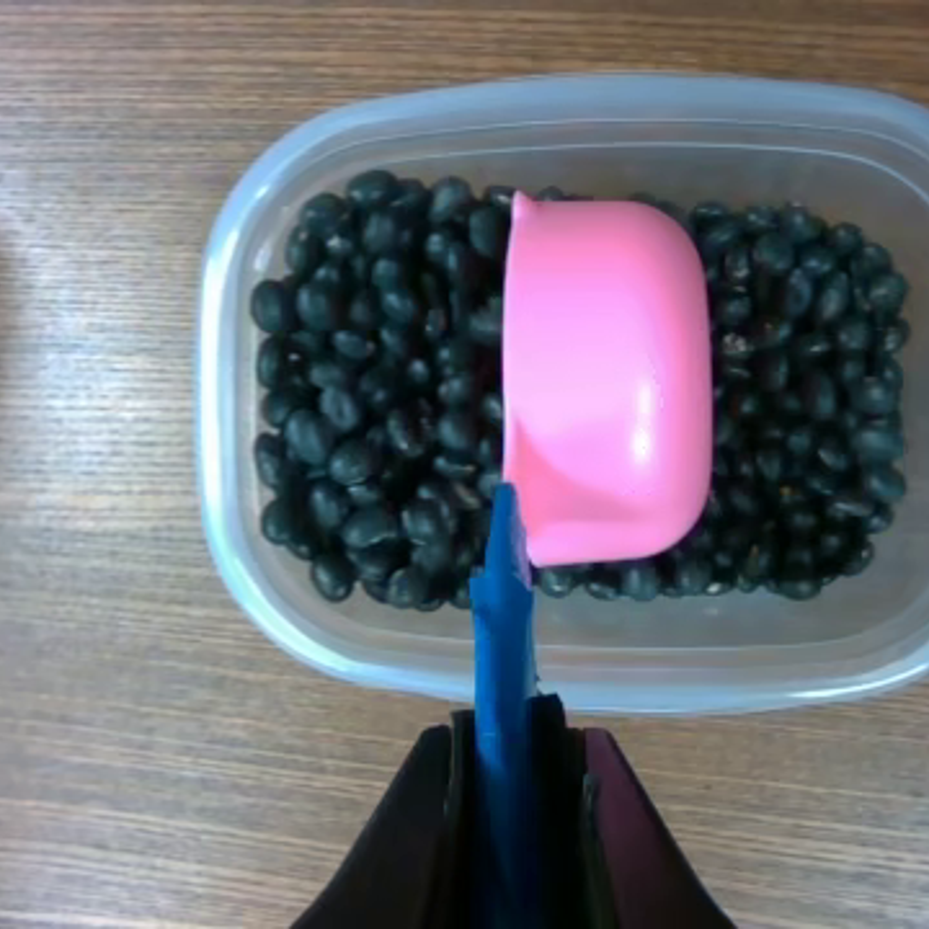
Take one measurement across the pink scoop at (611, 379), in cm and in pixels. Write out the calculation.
Physical size: about 3.5 cm
Endpoints: (504, 379), (710, 379)
Size in pixels = 710 - 504 = 206 px
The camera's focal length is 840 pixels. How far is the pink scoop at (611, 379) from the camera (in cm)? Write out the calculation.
Distance from the camera = focal length * physical size / size in pixels = 840 * 3.5 / 206 = 14.3 cm
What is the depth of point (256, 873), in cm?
24.5
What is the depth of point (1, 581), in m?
0.247
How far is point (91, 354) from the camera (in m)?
0.242
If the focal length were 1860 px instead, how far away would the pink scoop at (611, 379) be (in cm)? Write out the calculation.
Distance from the camera = focal length * physical size / size in pixels = 1860 * 3.5 / 206 = 31.6 cm
